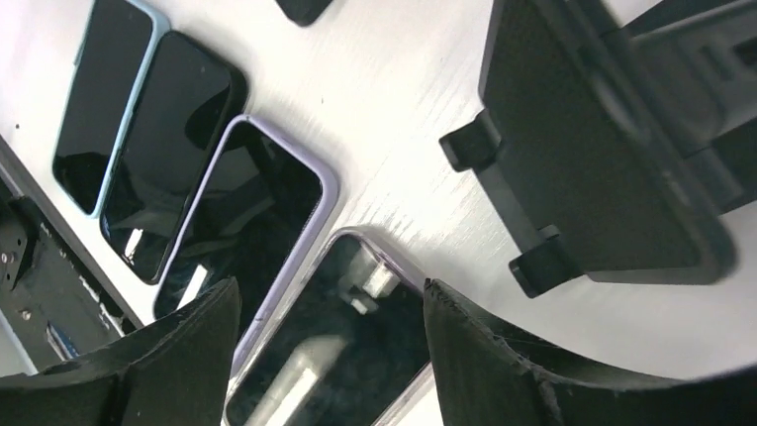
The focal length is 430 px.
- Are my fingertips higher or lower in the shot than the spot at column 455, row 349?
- The fingertips are higher in the shot.
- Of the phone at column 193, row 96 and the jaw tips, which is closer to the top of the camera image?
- The phone at column 193, row 96 is closer to the top edge than the jaw tips.
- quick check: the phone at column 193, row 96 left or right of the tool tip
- Hmm, left.
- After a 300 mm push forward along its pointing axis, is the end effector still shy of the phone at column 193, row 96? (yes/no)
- no
